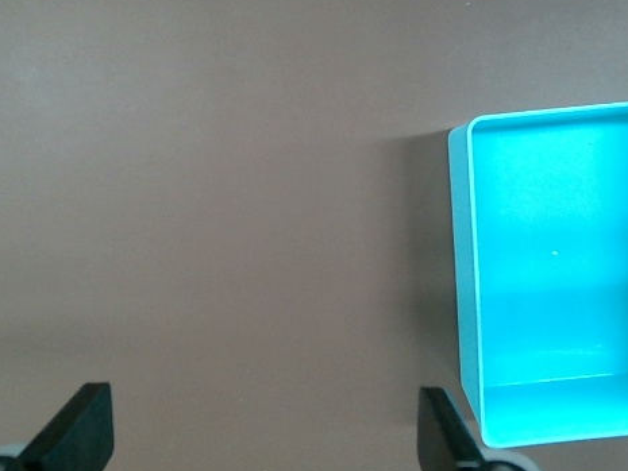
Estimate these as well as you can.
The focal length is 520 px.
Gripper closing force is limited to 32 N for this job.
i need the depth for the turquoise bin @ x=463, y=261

Roughly 544 millimeters.

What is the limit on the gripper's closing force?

32 N

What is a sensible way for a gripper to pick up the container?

Pinch one of its side walls

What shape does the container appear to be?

Rectangular with rounded corners

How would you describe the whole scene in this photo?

An open, bright blue container sits on a plain brownish-grey surface, running off the right edge of the view. Two black gripper fingers show along the bottom, and the rest of the surface is mostly bare.

